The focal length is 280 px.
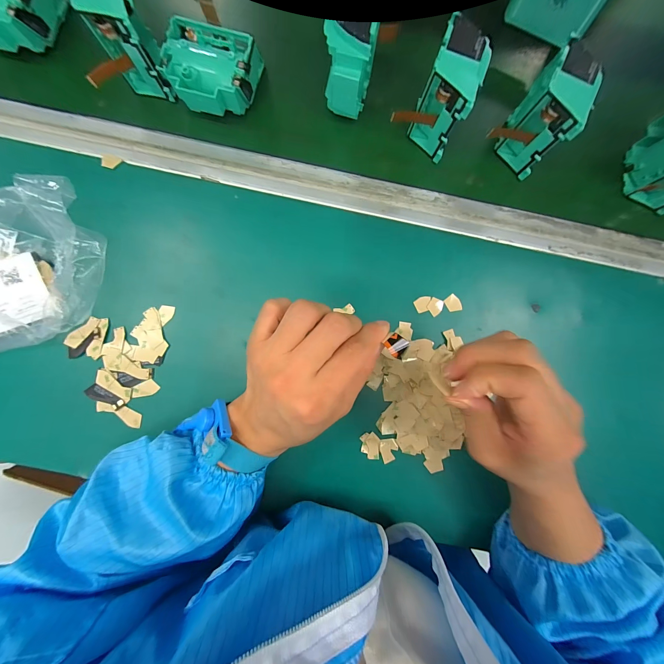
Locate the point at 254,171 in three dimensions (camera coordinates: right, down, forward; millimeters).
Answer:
(-77, -159, 280)

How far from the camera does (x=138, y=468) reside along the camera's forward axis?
20.3 cm

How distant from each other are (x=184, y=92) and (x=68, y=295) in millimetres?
217

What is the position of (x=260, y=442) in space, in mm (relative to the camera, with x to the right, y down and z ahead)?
(-49, 77, 196)

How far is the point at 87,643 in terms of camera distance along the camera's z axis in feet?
0.478

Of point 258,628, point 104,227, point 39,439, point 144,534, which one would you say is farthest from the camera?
point 39,439

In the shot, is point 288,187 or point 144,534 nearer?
point 144,534

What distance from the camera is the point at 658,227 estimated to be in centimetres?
35.6

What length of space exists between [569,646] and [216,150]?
523 millimetres

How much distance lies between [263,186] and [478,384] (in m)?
0.259

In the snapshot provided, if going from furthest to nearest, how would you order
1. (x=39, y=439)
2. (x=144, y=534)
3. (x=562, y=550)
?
(x=39, y=439) → (x=562, y=550) → (x=144, y=534)

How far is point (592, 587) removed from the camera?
20.5 centimetres

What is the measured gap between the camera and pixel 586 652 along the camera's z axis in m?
0.211

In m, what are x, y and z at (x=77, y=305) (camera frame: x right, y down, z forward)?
(-0.236, -0.025, 0.262)

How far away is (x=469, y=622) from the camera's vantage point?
15.9cm

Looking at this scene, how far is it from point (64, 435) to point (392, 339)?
435 millimetres

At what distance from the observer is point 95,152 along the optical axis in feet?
0.900

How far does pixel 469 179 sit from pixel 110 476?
41.0 cm

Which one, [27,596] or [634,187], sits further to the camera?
[634,187]

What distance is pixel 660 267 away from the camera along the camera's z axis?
292 mm

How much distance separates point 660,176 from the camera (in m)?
0.268

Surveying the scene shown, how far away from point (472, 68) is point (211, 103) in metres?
0.229

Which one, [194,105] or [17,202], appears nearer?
[17,202]
